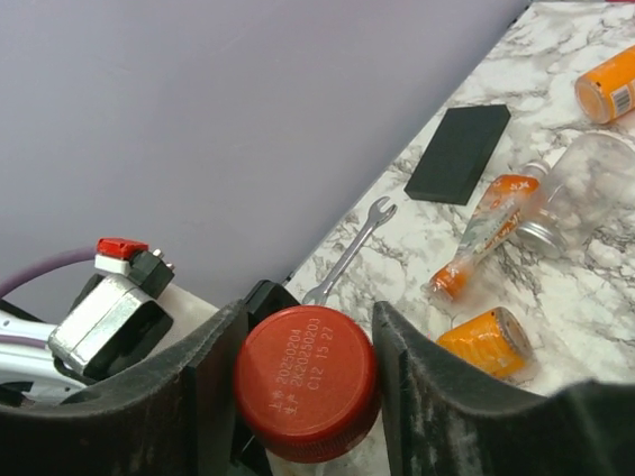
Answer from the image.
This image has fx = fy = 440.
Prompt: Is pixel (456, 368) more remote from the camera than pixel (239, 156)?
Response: no

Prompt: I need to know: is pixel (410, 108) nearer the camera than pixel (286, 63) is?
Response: no

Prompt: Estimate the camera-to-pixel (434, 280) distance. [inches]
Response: ~19.4 inches

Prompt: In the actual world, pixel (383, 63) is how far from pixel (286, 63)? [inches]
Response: ~6.7 inches

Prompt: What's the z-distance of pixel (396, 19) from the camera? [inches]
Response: ~27.8 inches

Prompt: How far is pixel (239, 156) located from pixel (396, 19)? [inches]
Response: ~13.0 inches

